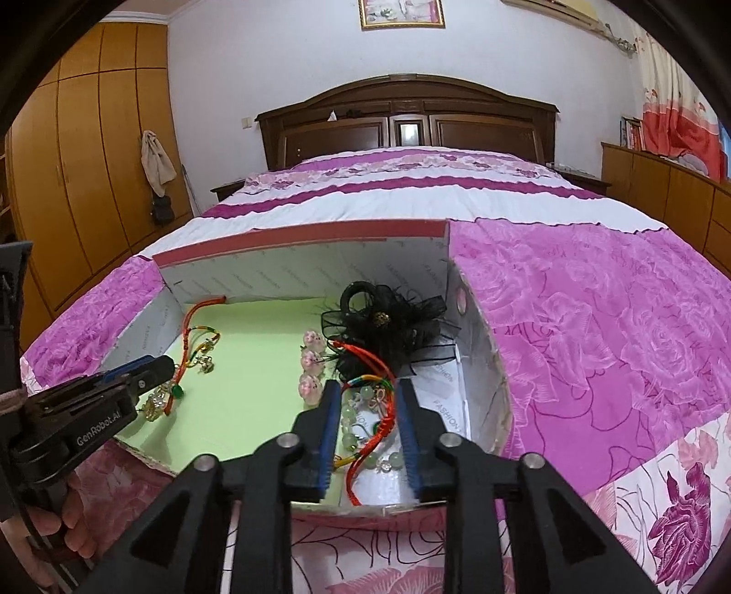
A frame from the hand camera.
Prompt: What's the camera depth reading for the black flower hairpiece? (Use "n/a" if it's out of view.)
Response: 16.0 centimeters.

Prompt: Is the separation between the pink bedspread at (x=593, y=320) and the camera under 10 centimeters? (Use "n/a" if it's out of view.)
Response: No.

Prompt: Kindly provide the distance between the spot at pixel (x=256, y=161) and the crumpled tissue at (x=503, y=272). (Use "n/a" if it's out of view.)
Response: n/a

